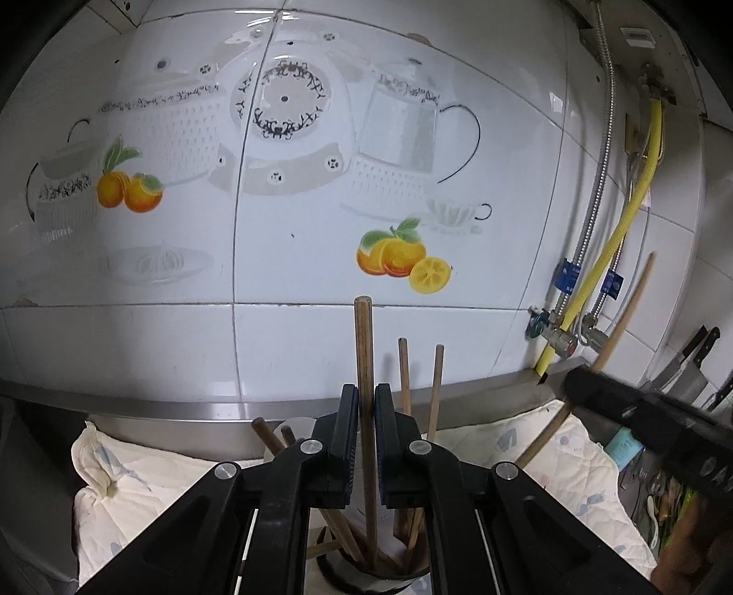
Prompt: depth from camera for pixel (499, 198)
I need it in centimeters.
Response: About 24.7 cm.

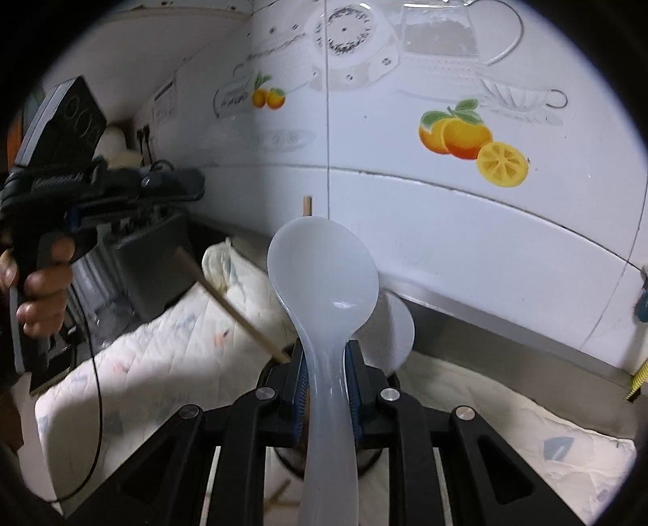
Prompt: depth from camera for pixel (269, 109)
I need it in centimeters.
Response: About 25.8 cm.

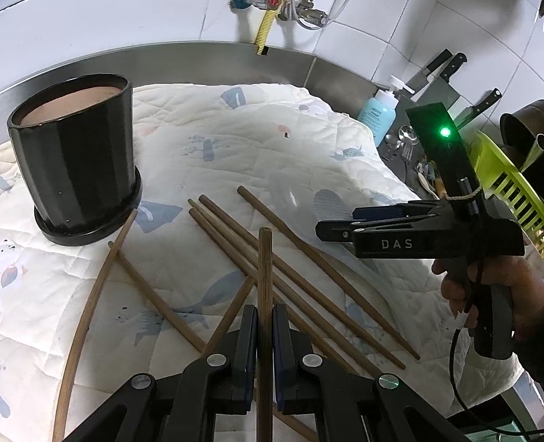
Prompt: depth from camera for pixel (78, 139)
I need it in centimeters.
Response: About 11.2 cm.

